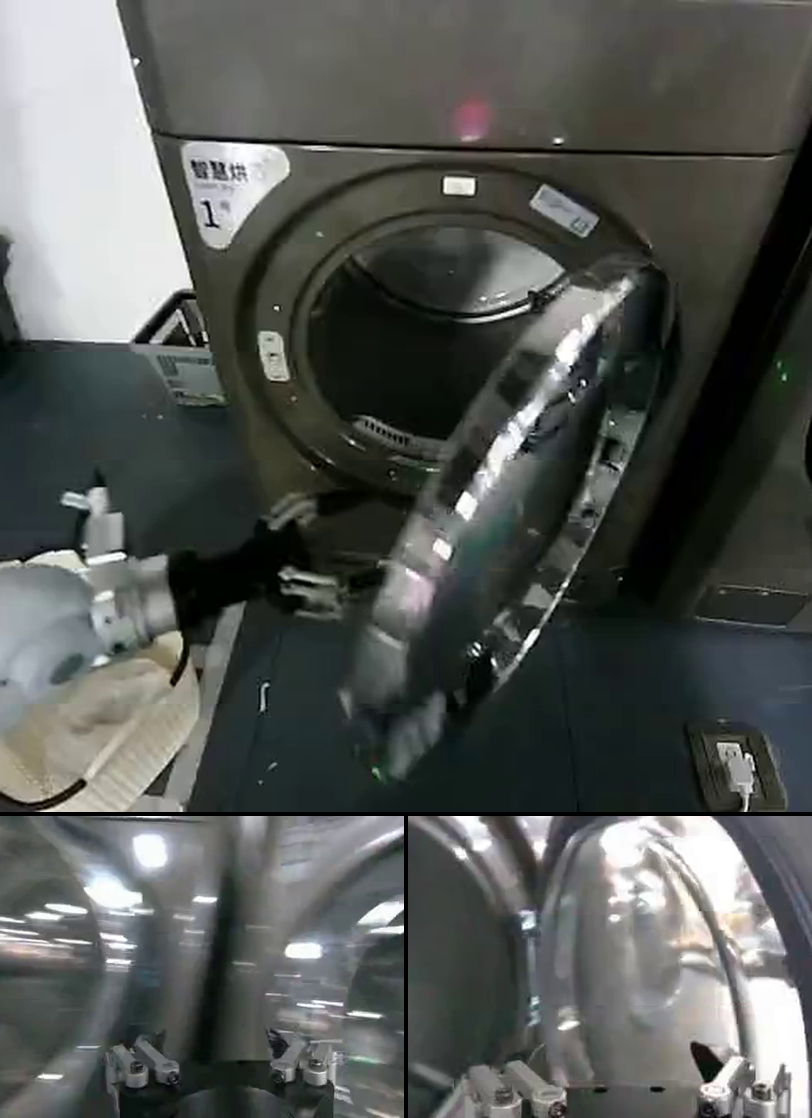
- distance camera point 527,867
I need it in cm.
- 50.0cm.
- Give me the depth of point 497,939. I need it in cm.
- 50.5cm.
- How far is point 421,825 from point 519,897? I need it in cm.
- 15.6cm.
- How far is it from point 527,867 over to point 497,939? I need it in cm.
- 10.1cm.
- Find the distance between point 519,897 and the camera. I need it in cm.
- 50.2cm.
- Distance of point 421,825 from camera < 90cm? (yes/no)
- Yes.
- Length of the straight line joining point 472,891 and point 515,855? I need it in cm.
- 7.3cm.
